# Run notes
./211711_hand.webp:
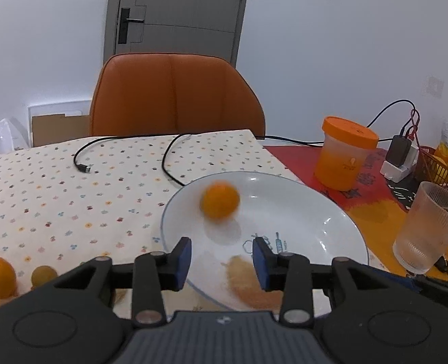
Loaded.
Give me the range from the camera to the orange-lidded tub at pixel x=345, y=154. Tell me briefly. Roughly 37.1 cm from the viewpoint.
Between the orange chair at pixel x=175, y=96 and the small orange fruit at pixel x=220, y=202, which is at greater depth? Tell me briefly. Probably the orange chair.
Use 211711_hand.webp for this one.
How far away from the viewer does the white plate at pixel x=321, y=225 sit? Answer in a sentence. The depth is 28.0 cm.
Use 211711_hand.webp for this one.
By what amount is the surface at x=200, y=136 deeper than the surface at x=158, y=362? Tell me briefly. Roughly 44.7 cm farther from the camera.
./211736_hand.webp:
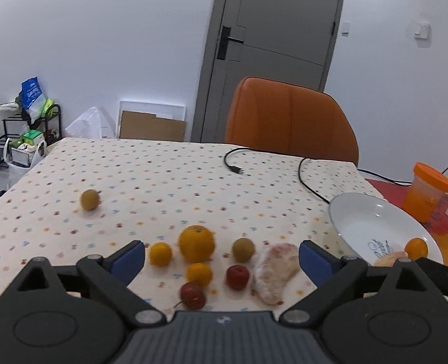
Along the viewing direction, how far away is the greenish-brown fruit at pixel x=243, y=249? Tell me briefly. Somewhere near 26.2 cm.
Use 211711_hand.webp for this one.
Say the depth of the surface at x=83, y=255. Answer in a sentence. It's roughly 21.2 cm from the lens.
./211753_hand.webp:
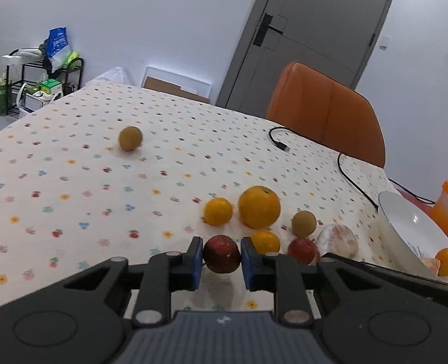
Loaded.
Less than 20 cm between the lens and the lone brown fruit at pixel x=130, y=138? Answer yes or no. no
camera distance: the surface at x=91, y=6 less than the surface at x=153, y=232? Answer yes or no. no
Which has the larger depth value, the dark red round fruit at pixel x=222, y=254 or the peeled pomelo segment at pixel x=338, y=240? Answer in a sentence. The peeled pomelo segment is the more distant one.
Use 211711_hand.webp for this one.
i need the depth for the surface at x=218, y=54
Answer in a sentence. The camera is 155.8 cm from the surface at x=218, y=54.
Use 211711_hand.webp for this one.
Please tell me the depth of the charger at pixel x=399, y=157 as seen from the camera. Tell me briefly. Around 47.1 cm.
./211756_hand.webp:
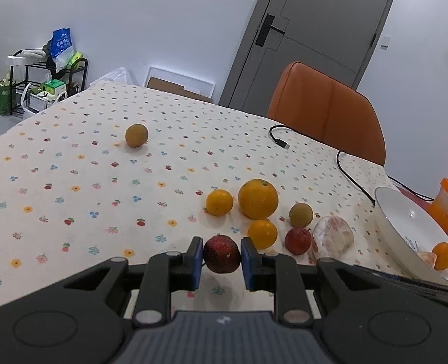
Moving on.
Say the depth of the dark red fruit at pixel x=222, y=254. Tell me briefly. Roughly 13.1 cm.
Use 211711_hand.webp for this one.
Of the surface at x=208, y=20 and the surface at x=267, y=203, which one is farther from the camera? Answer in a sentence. I think the surface at x=208, y=20.
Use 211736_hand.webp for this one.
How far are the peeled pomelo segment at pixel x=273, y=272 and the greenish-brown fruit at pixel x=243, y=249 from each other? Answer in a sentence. The distance is about 4.2 cm.
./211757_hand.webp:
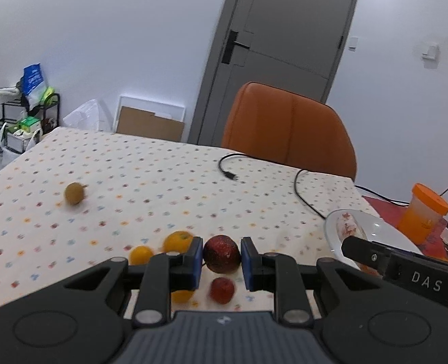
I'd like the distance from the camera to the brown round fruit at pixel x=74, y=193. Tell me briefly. Approximately 26.1 cm.
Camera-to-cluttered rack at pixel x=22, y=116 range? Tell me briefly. Estimated at 130.9 cm.
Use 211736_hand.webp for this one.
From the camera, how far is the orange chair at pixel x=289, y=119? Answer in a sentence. The depth is 71.2 cm.
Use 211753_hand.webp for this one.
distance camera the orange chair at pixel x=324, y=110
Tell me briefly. 65.8 cm, roughly.
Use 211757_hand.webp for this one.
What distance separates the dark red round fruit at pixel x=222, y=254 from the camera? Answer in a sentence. The camera is 13.1 cm from the dark red round fruit at pixel x=222, y=254.
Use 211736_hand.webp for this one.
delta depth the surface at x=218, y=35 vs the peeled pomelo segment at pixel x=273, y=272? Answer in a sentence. My estimate is 119.3 cm.
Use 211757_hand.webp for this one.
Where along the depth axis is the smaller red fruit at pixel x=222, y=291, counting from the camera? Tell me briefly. 20.8 cm.
